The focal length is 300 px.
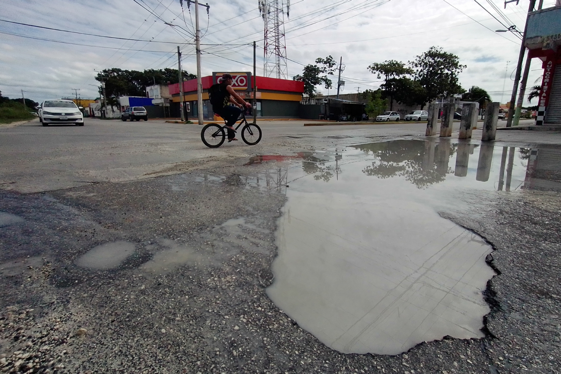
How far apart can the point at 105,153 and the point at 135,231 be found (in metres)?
4.87

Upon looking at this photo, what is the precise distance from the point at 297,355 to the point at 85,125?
22407 mm

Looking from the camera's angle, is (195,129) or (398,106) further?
(398,106)

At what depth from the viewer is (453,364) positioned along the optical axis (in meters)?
1.35

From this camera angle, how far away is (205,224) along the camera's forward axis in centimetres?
279

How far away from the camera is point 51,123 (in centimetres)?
1556

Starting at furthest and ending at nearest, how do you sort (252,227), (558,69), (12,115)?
(12,115) > (558,69) > (252,227)

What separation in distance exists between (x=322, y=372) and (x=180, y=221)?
1952 millimetres

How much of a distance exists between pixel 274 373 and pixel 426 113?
141ft

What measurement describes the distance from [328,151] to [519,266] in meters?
5.42

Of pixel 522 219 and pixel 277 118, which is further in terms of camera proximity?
pixel 277 118

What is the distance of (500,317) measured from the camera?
1.64 metres

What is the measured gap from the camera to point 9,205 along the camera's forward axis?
3.13 meters

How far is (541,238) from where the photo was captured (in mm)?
2531

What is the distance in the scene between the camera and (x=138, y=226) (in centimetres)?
271

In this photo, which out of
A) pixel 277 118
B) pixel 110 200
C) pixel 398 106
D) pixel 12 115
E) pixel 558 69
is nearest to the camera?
pixel 110 200

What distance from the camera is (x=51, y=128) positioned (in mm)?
14047

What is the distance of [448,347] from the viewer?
57.1 inches

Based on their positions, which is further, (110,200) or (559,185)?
(559,185)

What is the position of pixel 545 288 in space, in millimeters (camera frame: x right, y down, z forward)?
(1642, 628, 1864)

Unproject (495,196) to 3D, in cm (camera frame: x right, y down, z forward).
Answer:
(266, 11, 371)

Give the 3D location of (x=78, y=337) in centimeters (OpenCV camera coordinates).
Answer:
(-96, 71, 142)

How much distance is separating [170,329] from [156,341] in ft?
0.27
